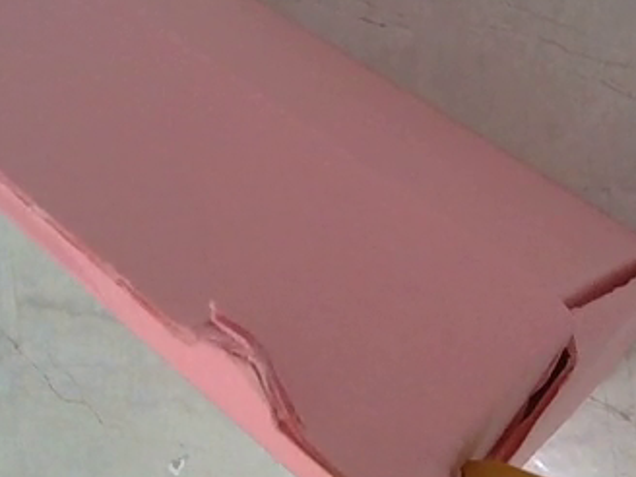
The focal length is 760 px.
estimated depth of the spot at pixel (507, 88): 0.194 metres.
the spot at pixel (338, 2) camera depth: 0.219 metres.
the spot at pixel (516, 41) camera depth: 0.191 metres.
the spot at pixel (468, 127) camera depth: 0.202 metres.
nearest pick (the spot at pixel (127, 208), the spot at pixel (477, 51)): The spot at pixel (127, 208).
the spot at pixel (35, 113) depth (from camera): 0.102 metres.
